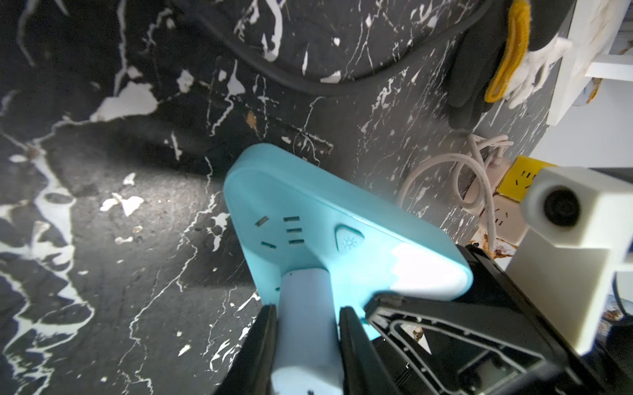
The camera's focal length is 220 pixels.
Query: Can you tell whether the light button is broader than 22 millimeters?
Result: no
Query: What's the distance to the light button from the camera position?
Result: 102 millimeters from the camera.
